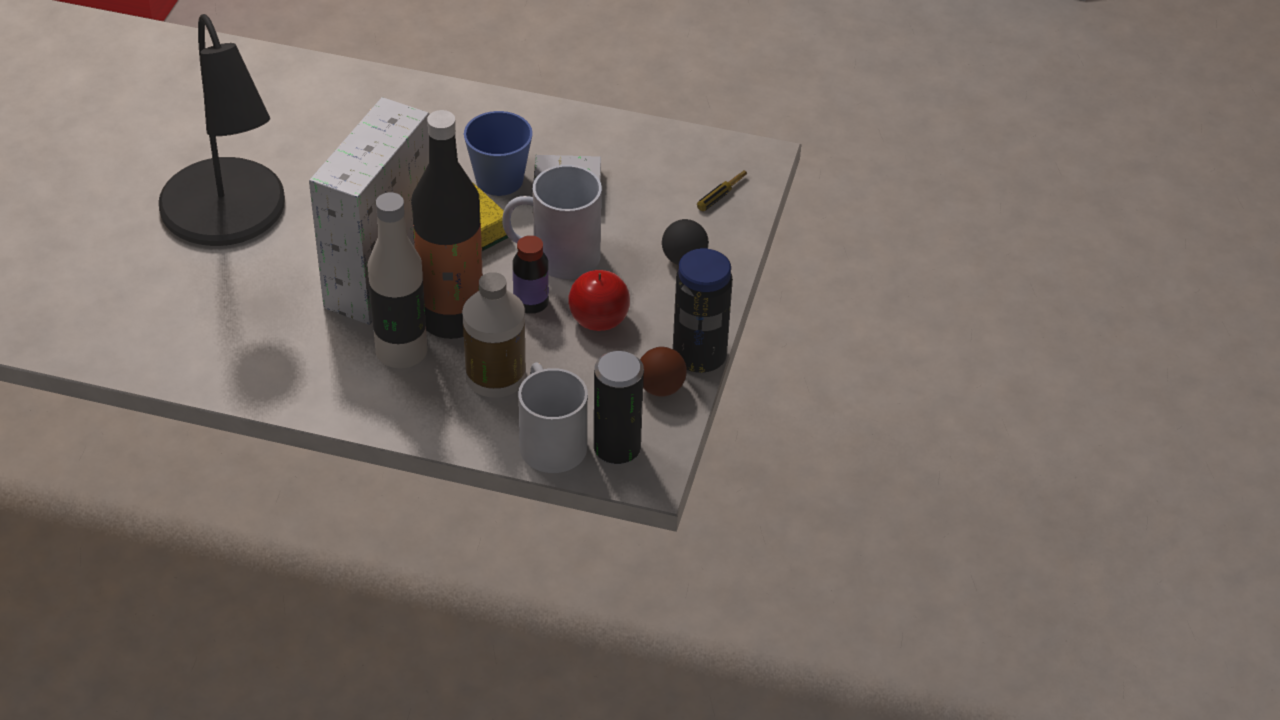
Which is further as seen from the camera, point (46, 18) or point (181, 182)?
point (46, 18)

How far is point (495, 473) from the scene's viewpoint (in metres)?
2.405

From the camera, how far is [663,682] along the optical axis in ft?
10.282

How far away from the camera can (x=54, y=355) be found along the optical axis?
2.512 meters

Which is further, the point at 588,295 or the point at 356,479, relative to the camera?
the point at 356,479

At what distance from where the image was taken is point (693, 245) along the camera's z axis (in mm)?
2600

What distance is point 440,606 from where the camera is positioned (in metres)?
3.218

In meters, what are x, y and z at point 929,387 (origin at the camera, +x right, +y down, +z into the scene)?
(0.470, 0.045, 3.546)

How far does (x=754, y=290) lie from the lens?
263.2 centimetres

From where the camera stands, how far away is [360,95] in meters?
2.846

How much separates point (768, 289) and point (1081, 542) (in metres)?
0.706

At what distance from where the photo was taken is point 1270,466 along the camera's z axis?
3.446 m

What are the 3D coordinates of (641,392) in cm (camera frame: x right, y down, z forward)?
(0.2, 3.5, 235.3)

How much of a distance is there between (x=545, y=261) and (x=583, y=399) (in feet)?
0.721

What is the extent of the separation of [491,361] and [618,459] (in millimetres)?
182

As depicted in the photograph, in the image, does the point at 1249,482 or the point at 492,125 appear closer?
the point at 492,125

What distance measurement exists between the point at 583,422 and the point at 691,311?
182 millimetres
